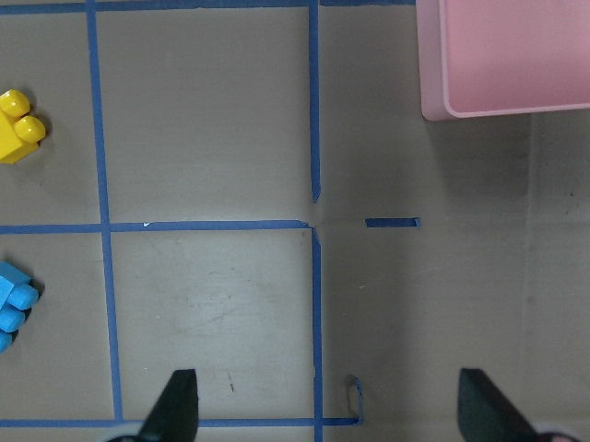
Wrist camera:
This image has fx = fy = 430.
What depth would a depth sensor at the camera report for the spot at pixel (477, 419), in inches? 5.1
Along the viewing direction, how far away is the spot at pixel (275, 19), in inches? 18.1
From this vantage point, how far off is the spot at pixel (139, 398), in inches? 20.2
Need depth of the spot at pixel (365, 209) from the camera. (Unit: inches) 19.0
